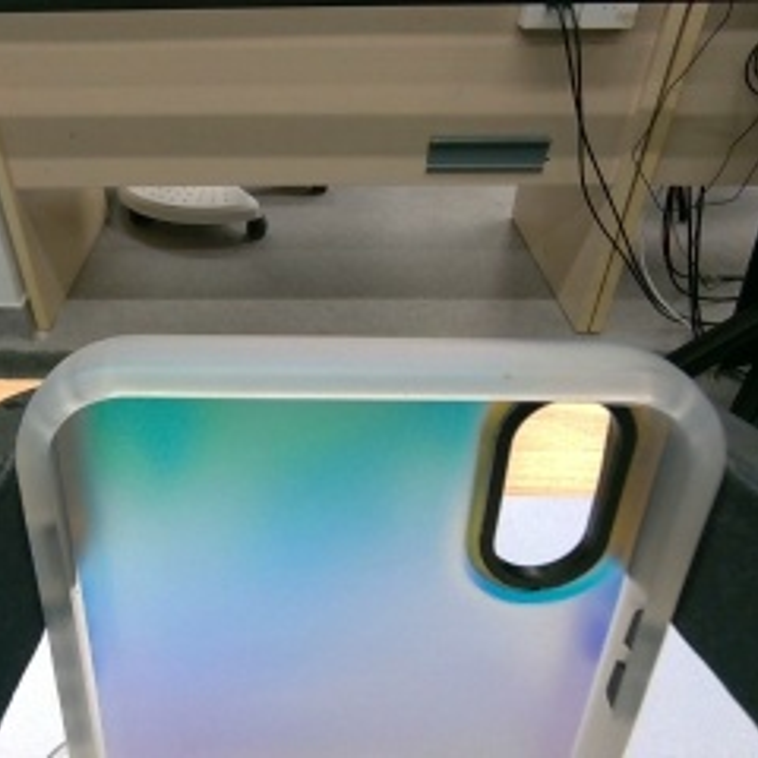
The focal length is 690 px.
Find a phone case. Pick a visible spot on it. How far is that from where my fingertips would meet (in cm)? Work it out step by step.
Where the fingertips would meet: at (336, 418), depth ≈ 11.2 cm
Phone case: at (257, 472), depth ≈ 7.0 cm
Forward = object depth − fingertip depth = 7.0 − 11.2 = -4.2 cm
Right of the fingertips ≈ -1.1 cm
Down from the fingertips ≈ 0.3 cm
Distance = √(forward² + right² + down²) = √((-4.2)² + (-1.1)² + 0.3²) = 4.4 cm
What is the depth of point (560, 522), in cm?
24.6
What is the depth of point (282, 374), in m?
0.061
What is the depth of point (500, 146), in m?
1.222
